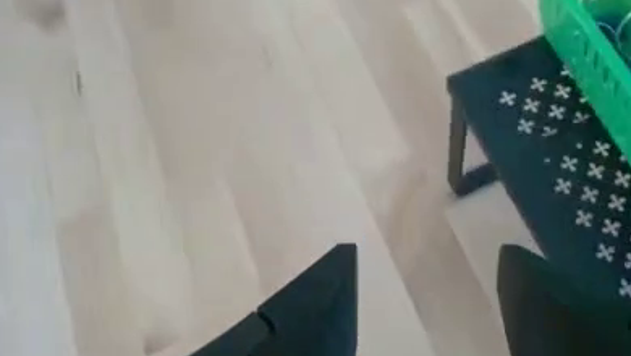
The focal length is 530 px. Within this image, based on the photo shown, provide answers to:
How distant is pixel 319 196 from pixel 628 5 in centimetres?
24.6

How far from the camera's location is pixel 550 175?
212 millimetres

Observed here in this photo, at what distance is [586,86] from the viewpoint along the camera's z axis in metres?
0.210

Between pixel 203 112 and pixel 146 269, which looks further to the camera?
pixel 203 112

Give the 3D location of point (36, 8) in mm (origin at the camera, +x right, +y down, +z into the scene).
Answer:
(-268, -164, 547)

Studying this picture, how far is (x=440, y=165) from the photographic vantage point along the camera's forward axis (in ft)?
1.271

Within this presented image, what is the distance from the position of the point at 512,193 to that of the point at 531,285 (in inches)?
5.52

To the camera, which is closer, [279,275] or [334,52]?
[279,275]

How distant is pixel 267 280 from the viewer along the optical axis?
38.7 centimetres

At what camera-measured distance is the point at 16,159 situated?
0.482m

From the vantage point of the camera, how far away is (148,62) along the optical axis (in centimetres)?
48.9

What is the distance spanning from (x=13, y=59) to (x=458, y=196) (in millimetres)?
430

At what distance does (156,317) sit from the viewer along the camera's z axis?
1.305ft

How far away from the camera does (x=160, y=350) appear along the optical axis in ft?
1.271

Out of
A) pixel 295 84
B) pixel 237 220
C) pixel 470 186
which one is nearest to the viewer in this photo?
pixel 470 186

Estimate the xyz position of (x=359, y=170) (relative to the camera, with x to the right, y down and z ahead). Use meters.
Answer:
(0.035, -0.006, 0.402)

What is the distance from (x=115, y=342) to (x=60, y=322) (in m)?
0.048
